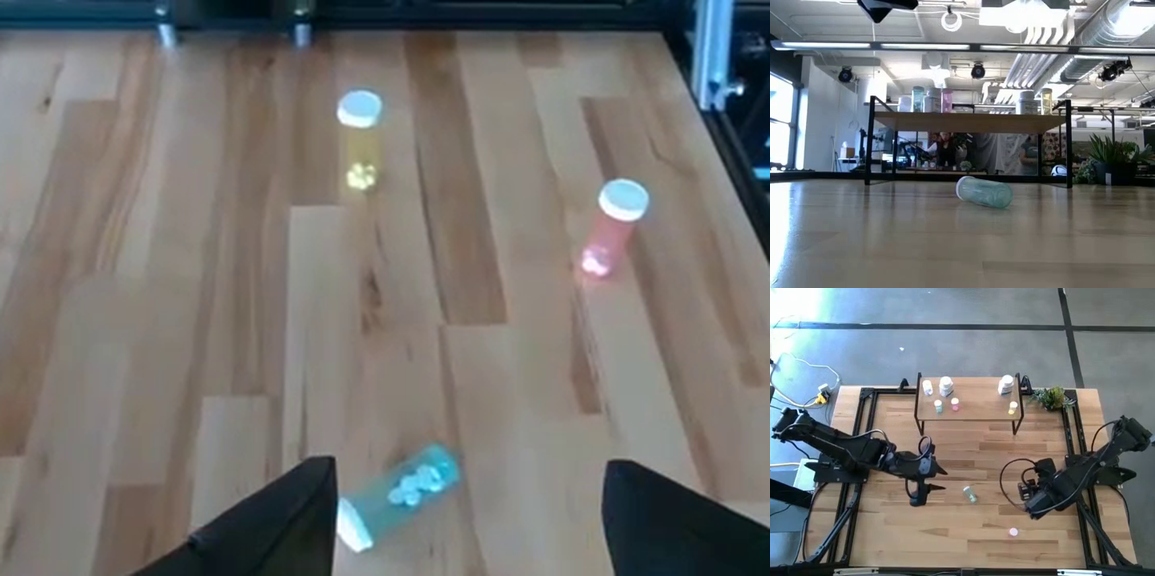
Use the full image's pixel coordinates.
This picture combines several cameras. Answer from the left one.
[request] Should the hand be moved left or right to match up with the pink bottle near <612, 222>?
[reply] right
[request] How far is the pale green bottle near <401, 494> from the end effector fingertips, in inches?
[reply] 8.8 in
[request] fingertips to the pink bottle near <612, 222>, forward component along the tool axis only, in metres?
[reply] 0.294 m
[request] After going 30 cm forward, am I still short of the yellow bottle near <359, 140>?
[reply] yep
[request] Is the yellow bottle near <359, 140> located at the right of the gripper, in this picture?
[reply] nope
